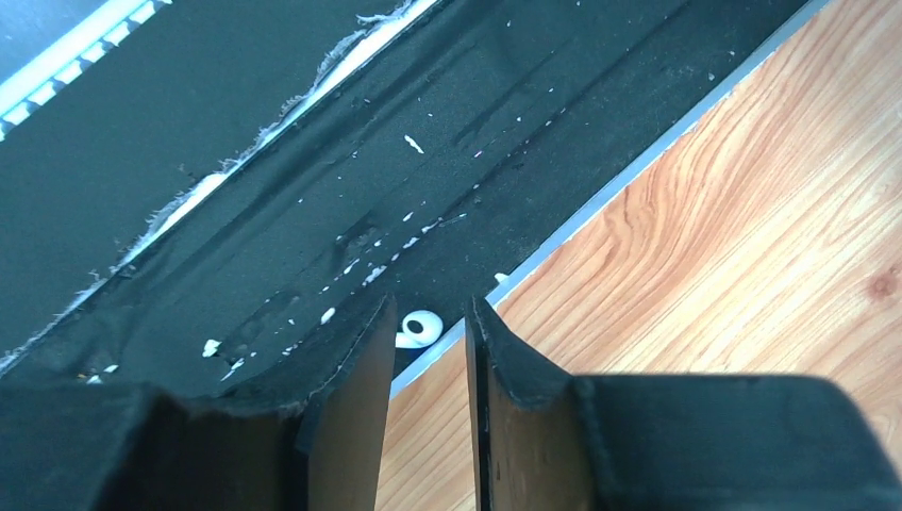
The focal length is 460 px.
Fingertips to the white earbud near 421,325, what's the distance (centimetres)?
3.0 centimetres
